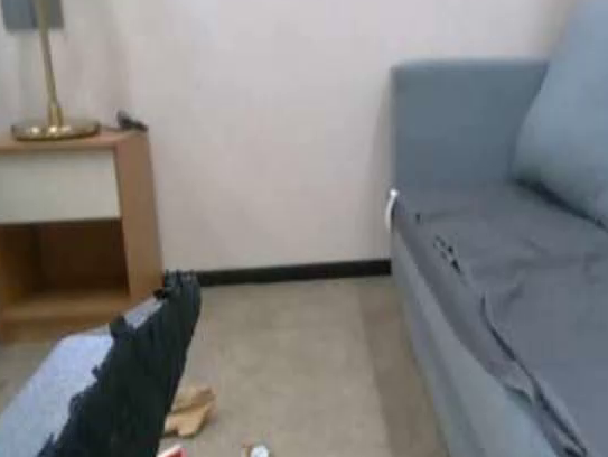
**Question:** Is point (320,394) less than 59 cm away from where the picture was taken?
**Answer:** no

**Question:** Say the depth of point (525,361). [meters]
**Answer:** 0.675 m

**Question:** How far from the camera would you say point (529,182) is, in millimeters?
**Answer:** 1590 mm

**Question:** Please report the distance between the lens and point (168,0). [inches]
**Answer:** 73.9 in

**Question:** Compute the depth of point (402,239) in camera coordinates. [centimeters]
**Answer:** 144.0 cm

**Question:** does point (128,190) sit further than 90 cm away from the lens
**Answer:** yes

